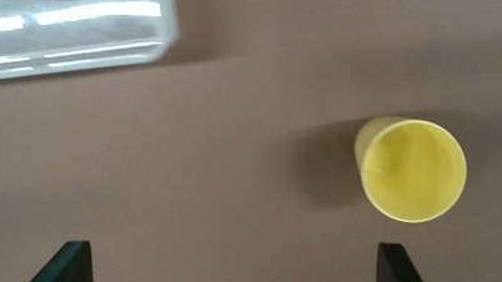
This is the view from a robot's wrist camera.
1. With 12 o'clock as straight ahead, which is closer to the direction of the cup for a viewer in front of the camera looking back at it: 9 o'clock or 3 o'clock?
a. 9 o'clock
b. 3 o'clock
a
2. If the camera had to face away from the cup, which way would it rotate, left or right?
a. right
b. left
b
